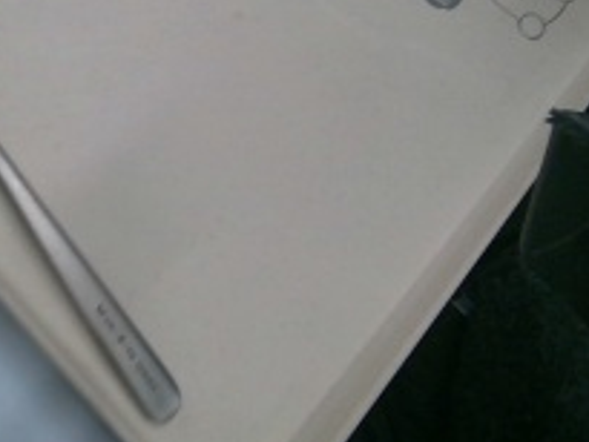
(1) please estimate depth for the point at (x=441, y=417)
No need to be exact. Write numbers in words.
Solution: two hundred seventy-two millimetres
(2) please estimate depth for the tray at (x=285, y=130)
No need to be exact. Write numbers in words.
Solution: two hundred forty-six millimetres
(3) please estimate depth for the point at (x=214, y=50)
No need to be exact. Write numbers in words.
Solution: two hundred forty-eight millimetres
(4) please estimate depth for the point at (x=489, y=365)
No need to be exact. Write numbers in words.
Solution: two hundred seventy-one millimetres
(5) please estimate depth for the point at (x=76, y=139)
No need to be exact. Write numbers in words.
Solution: two hundred five millimetres
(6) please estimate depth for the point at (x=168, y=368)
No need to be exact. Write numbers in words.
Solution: one hundred eighty-eight millimetres
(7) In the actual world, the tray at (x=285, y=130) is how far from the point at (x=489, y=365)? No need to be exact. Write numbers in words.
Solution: one hundred twenty-five millimetres
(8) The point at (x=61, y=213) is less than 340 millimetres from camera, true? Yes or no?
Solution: yes
